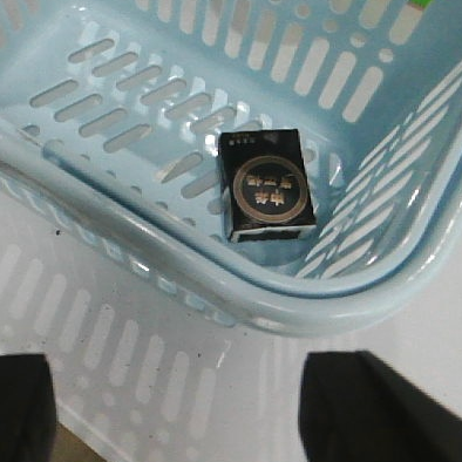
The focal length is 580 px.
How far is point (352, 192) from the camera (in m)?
0.359
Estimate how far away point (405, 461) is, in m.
0.082
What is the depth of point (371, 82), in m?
0.367
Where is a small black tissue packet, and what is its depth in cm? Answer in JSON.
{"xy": [267, 204], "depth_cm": 37.5}
